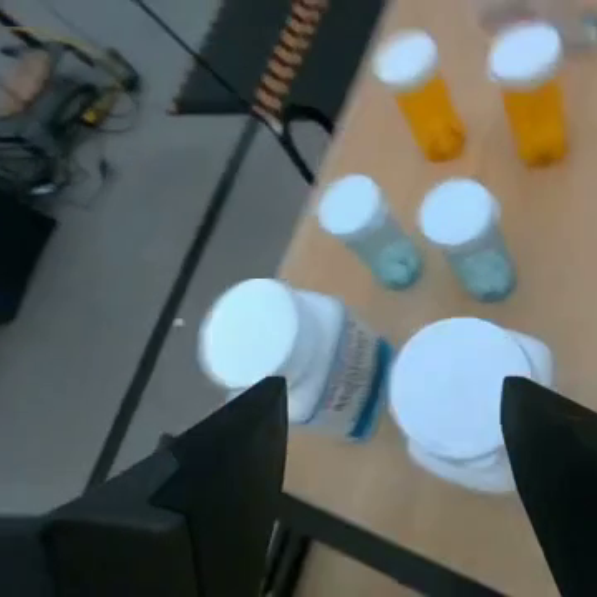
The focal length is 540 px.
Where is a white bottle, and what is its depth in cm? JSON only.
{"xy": [281, 330], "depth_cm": 17.4}
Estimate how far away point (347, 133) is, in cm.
30.3
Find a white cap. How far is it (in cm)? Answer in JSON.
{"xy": [528, 47], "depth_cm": 19.8}
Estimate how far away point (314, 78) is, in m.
1.77
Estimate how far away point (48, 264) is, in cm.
210.1
